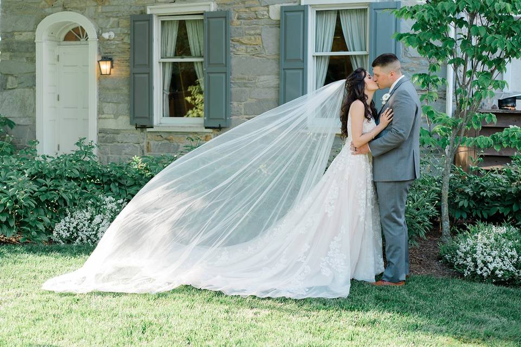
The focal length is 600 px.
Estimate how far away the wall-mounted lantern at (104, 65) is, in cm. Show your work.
Edge pixels: (105, 56), (105, 75)
Real span ≈ 29.4 cm
Span in the image = 75 - 56 = 19 px
Depth = focal length × real span / span in the image = 600 × 29.4 / 19 = 928.4 cm
